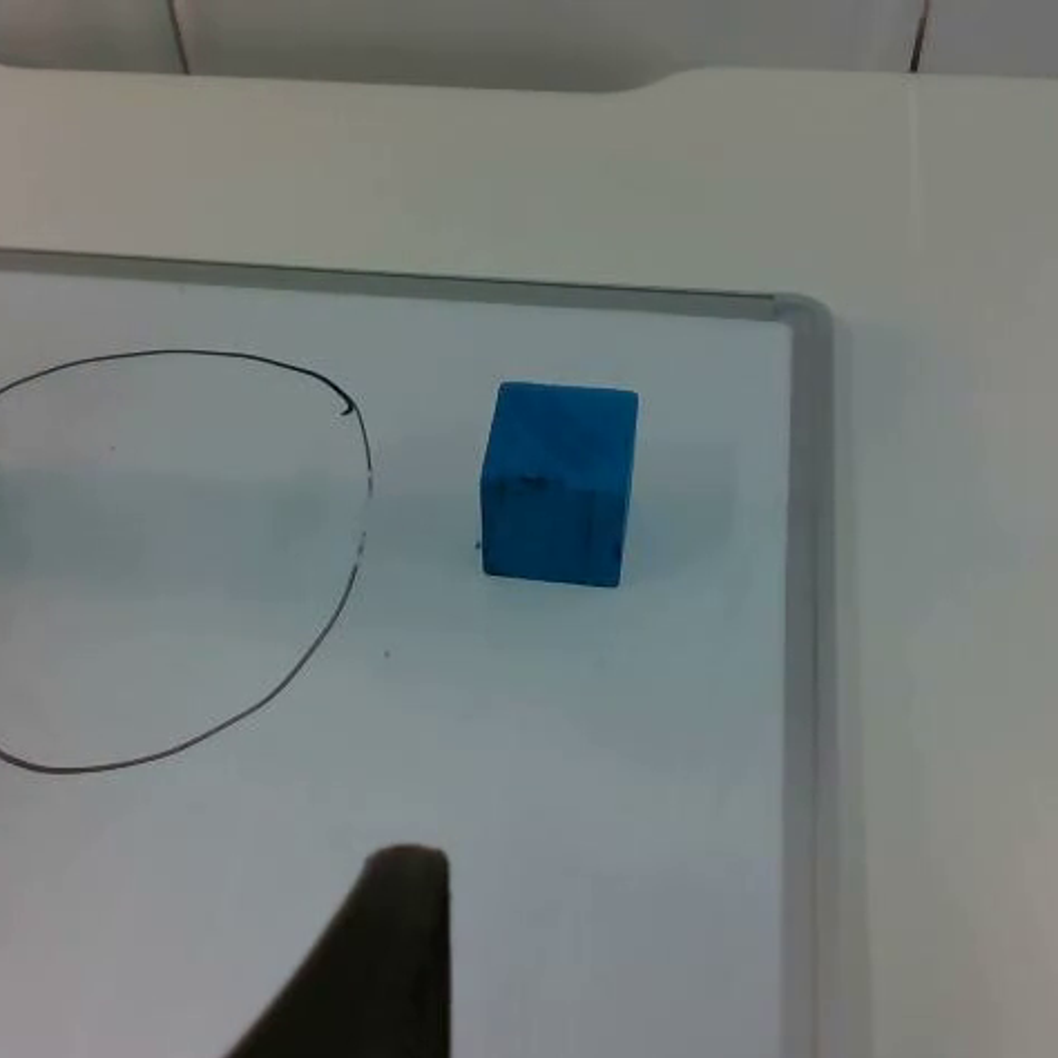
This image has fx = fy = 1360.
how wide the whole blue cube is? Approx. 0.049 meters
